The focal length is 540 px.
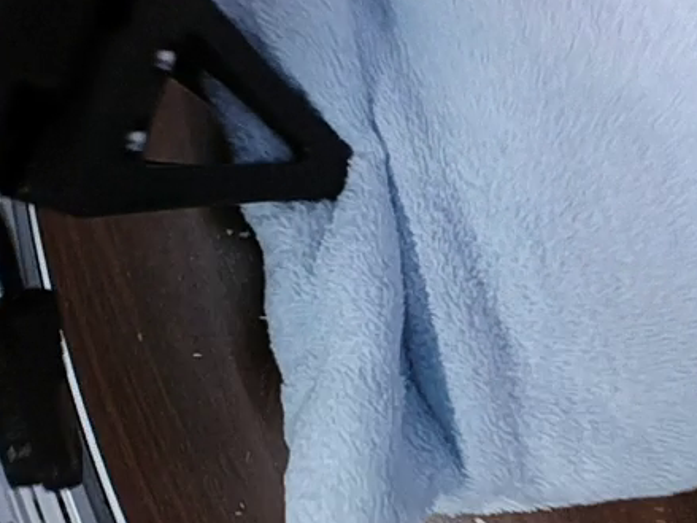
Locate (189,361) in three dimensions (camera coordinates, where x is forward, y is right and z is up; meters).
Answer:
(0.205, -0.063, -0.039)

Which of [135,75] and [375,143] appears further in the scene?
[375,143]

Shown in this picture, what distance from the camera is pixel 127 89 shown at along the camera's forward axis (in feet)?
0.371

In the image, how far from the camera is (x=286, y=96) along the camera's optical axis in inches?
5.67

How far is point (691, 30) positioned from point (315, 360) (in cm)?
14.6

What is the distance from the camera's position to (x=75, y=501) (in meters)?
0.240

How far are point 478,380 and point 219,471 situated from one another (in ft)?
0.372

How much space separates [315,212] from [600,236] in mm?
82

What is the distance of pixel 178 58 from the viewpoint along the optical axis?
0.138m

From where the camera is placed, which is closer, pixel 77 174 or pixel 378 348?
pixel 77 174

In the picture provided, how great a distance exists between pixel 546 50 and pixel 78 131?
12.8cm

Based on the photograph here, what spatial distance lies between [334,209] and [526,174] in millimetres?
56

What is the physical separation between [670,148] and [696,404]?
7.1 centimetres

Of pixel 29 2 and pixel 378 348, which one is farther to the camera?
pixel 378 348

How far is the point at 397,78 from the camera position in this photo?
0.536ft

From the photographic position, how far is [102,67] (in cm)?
10.7

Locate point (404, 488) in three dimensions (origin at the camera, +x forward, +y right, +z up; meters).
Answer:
(0.126, 0.014, -0.057)

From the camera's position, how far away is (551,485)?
14.0cm

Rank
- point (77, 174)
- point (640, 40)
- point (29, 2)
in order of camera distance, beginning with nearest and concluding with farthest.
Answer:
point (29, 2), point (77, 174), point (640, 40)

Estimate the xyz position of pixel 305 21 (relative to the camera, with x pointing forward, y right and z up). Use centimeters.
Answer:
(15.2, -1.3, 7.2)

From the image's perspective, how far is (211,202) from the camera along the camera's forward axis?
133 mm

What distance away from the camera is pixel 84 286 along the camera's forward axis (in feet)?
0.778

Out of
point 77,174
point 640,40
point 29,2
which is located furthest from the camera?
point 640,40
